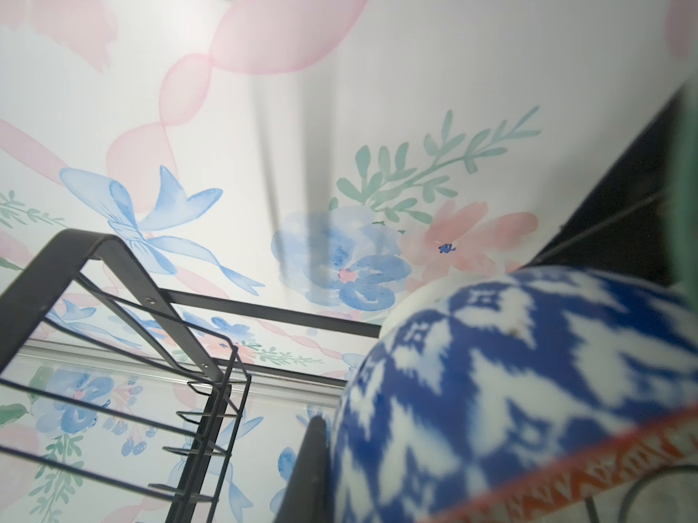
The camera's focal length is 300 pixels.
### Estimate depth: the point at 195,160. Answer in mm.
217

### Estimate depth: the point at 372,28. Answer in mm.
144

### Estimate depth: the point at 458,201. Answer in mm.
215

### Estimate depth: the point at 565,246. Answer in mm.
98

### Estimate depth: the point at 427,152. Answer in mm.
190

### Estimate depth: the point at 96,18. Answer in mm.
154

